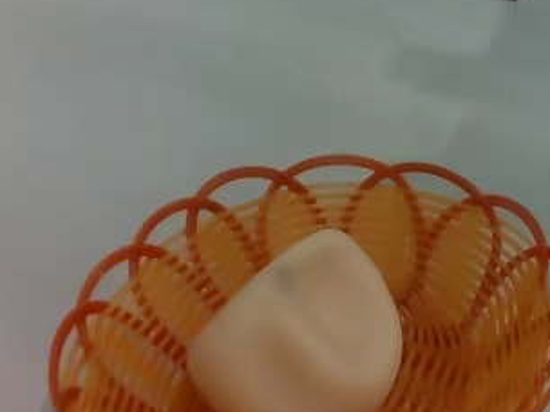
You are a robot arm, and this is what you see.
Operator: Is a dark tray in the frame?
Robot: No.
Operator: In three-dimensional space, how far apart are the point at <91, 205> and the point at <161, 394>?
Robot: 0.124 meters.
